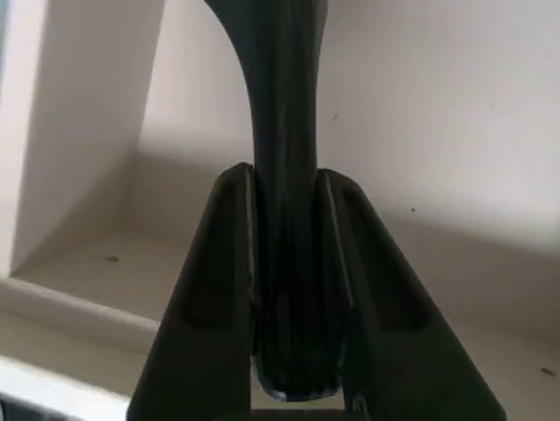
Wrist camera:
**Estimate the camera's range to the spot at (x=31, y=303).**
22.5 cm

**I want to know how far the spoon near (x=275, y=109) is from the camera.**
11.3 cm

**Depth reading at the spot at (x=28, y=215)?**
23.4 cm

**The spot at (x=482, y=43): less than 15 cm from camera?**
no

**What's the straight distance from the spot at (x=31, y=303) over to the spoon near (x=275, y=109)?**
17.7 cm

